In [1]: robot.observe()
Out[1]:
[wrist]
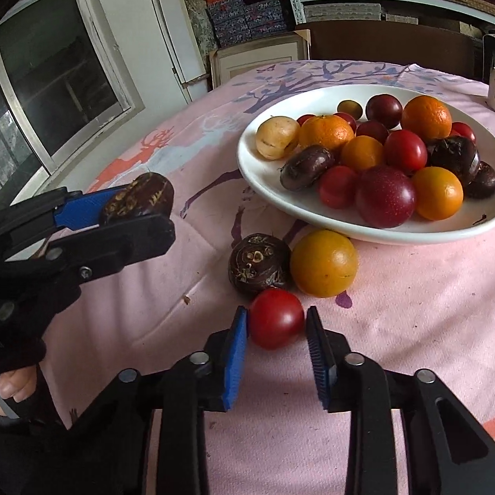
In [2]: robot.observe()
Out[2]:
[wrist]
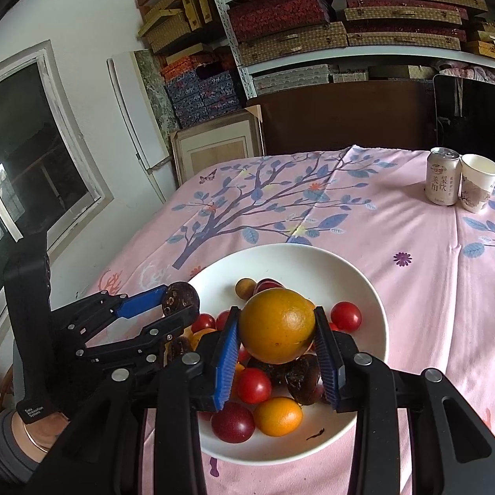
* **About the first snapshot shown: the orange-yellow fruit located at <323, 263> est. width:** 3.6 centimetres.
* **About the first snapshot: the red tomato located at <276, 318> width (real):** 2.8 centimetres.
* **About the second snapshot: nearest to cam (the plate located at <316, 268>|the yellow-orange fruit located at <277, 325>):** The yellow-orange fruit.
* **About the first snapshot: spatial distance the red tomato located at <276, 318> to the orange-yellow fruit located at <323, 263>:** 3.5 centimetres.
